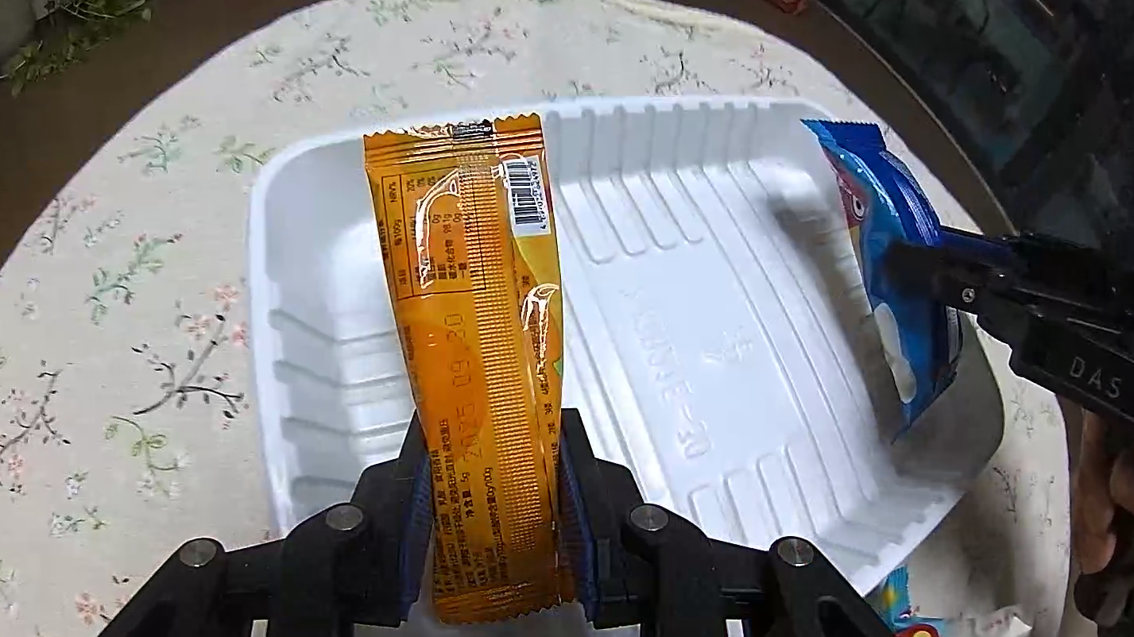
**Question:** Is the breadth of the orange packet at (463, 212) smaller than 1.9 centimeters?
1: Yes 2: No
**Answer:** 2

**Question:** Which one's nearer, the white tray or the orange packet at (463, 212)?
1: the white tray 2: the orange packet
**Answer:** 2

**Question:** How long would a straight line from the orange packet at (463, 212) to the white tray at (724, 362) be?
1: 6.4 centimeters 2: 11.1 centimeters
**Answer:** 2

